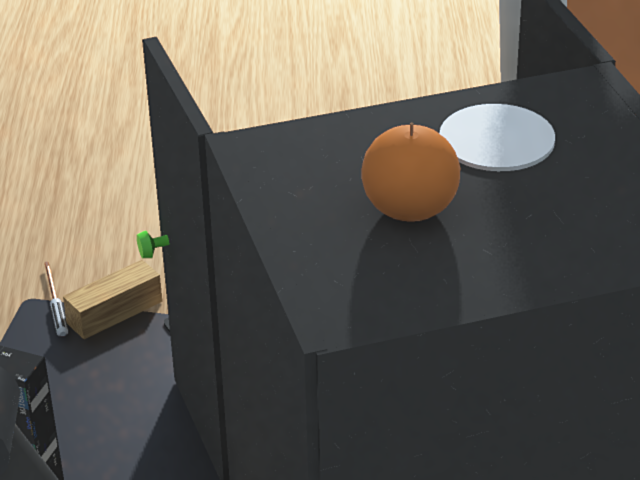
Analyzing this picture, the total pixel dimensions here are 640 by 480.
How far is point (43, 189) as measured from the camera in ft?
6.659

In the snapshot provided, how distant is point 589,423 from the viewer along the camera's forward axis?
4.139 ft

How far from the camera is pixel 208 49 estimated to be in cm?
229.4

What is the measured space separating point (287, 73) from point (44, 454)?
0.850 m

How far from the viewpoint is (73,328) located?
1.810 metres

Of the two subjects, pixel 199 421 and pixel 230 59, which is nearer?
pixel 199 421

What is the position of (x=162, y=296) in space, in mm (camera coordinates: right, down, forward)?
(-177, 64, 1857)

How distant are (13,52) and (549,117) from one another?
1123mm

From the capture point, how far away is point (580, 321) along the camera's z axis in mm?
1195

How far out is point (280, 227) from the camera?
1257 mm

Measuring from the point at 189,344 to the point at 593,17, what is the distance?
5.299ft

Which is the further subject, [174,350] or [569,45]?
[174,350]

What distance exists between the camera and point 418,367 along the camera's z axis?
1.173 meters

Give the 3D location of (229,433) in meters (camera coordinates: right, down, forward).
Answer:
(-0.085, 0.181, 1.544)

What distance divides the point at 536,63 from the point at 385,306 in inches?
19.19

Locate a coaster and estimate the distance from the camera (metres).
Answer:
(498, 137), 1.343 metres

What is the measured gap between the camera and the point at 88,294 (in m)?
1.798
